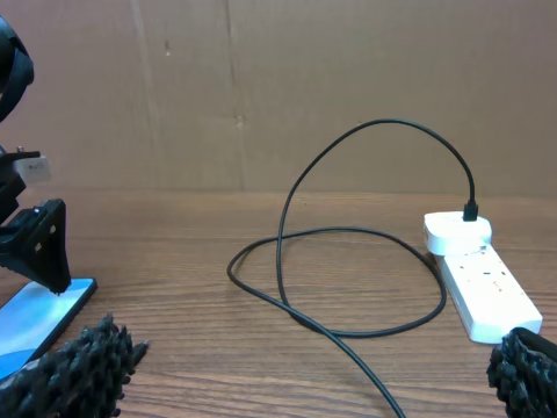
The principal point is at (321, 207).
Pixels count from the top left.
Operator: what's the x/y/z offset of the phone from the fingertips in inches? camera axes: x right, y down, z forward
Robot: (-10.9, 3.3, 9.6)
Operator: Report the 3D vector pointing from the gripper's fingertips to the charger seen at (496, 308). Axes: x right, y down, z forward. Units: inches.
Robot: (6.2, 2.2, 9.6)
